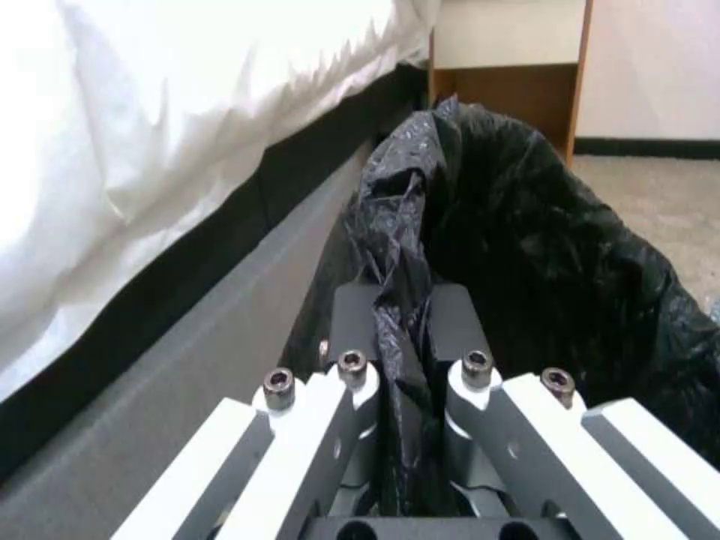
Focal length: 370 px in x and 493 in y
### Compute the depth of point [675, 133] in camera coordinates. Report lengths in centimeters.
Estimated at 114.0 cm.

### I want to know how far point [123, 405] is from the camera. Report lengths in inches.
Approximately 15.1 in.

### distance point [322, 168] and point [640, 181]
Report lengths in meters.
It's about 0.963 m.

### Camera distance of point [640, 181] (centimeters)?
Roughly 107.8 cm from the viewpoint.

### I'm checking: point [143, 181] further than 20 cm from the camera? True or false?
true

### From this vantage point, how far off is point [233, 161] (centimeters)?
It's 45.1 cm away.

